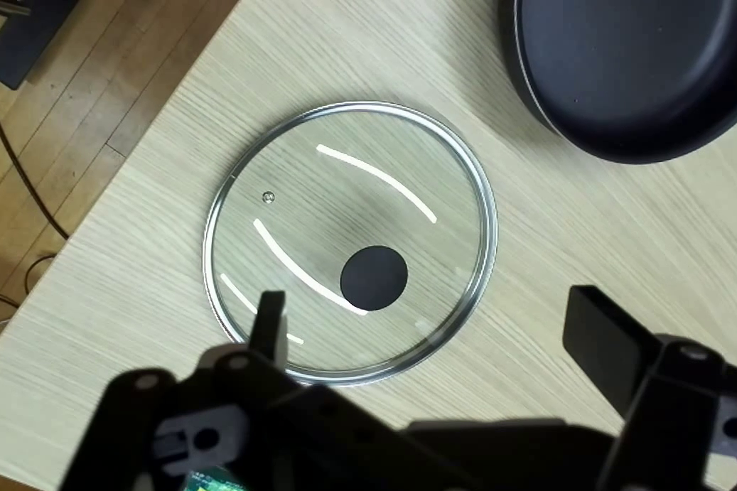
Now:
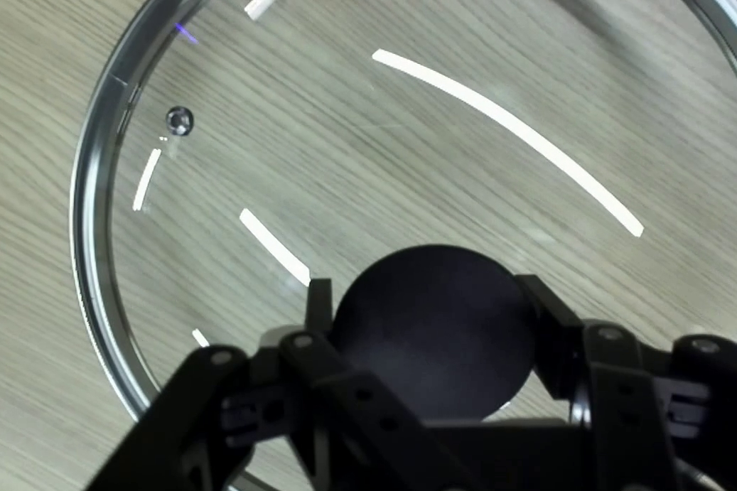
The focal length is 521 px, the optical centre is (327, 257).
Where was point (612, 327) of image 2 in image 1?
on the gripper
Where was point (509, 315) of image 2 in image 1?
moved
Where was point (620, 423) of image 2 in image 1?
on the gripper
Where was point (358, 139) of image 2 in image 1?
[354, 224]
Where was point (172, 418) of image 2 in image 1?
on the gripper
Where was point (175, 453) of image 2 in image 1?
on the gripper
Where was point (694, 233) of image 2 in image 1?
[496, 265]
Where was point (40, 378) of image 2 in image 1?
[157, 360]
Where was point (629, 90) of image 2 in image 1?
[470, 205]
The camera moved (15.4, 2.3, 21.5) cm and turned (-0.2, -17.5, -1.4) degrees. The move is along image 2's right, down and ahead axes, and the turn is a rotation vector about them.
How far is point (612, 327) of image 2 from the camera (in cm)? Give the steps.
Match in image 1: it moves with the camera, so can't triangulate
Estimated depth ≈ 13.1 cm
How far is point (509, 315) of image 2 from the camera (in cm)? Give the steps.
Match in image 1: it moved, so can't triangulate
Estimated depth ≈ 14.1 cm
